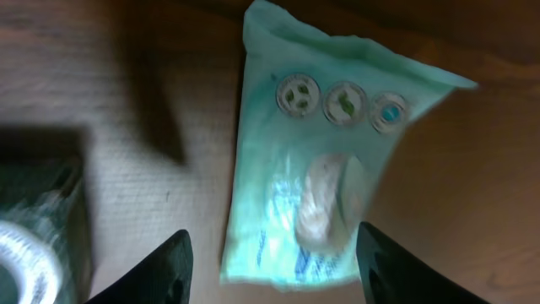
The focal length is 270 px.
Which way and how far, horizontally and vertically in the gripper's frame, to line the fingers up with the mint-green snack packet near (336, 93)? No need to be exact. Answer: right 0.03 metres, up 0.05 metres
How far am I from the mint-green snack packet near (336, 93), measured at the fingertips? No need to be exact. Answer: 0.07 metres
